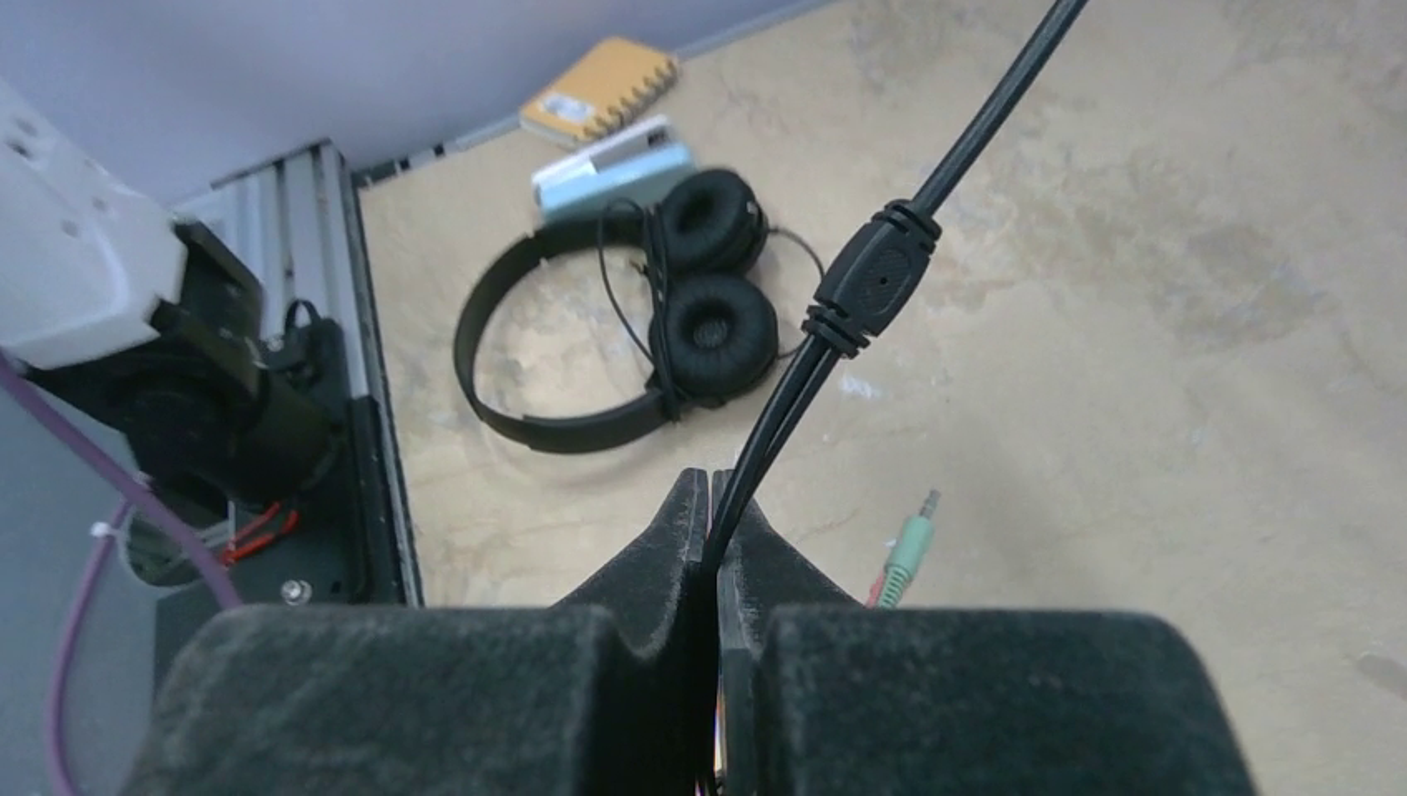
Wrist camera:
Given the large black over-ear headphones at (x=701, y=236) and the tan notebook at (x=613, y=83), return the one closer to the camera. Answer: The large black over-ear headphones.
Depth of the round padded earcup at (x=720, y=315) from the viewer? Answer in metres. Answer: 0.383 metres.
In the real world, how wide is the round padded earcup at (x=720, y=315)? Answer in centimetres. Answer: 5.6 centimetres.
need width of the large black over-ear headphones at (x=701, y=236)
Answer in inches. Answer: 6.5 inches.
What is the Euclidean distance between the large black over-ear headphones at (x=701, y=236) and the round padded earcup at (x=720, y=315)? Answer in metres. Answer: 0.045 metres.
